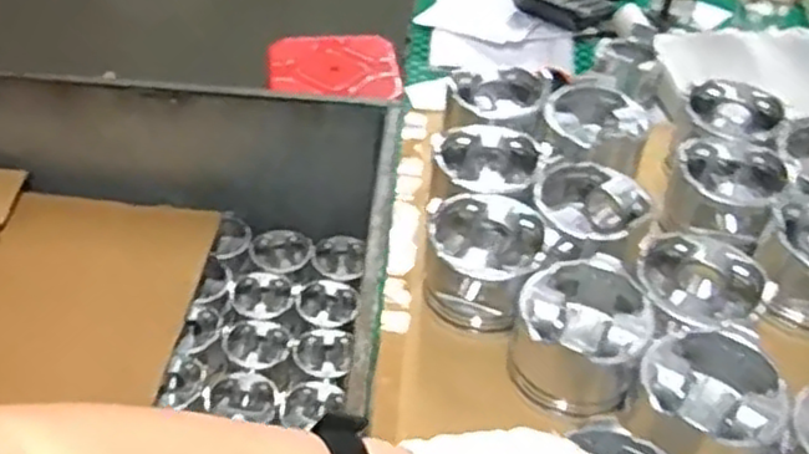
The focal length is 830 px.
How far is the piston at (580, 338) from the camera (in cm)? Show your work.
Edge pixels: (580, 260), (581, 419)
Real size ≈ 12.4 cm
Size in the image = √((581 − 580)² + (419 − 260)²) = 159 px
Distance from the camera = focal length × real size ÷ size in the image = 830 × 12.4 ÷ 159 = 64.7 cm
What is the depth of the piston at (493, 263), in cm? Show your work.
Edge pixels: (486, 194), (486, 332)
Real size ≈ 11.8 cm
Size in the image = 332 − 194 = 138 px
Distance from the camera = focal length × real size ÷ size in the image = 830 × 11.8 ÷ 138 = 71.0 cm
